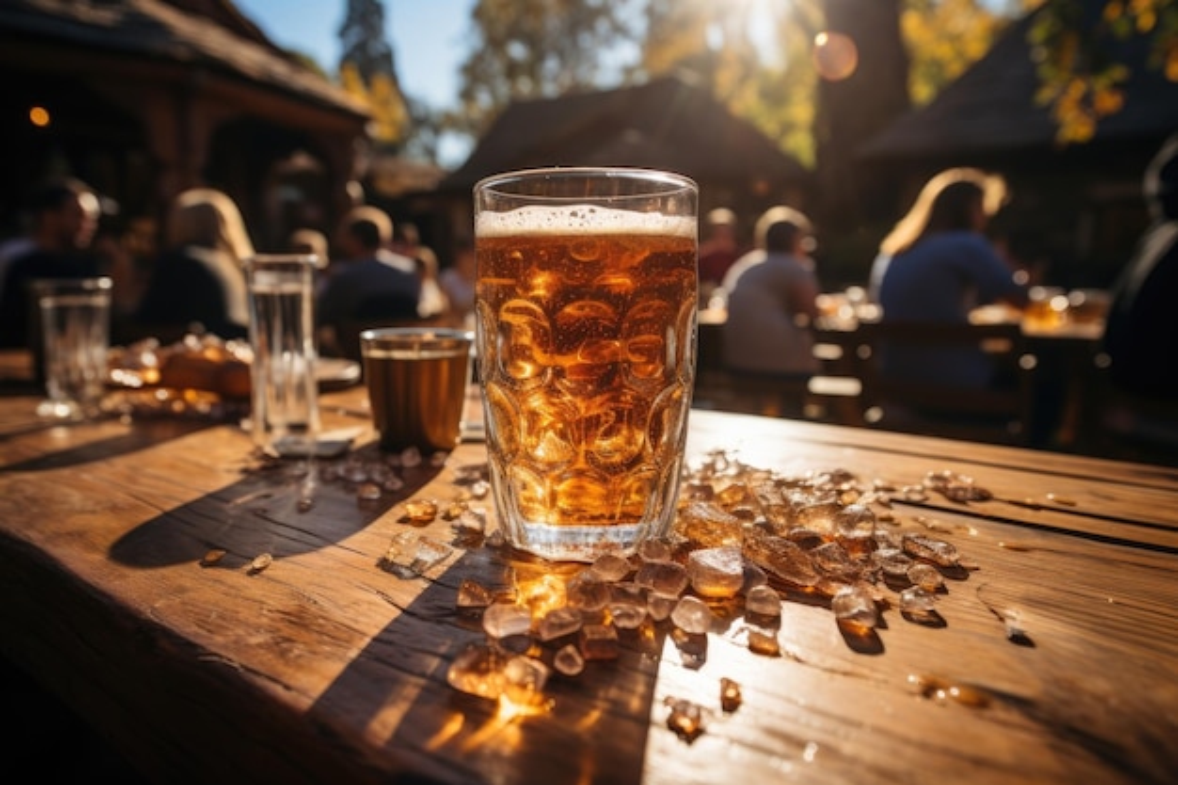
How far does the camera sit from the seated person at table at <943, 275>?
3.3 metres

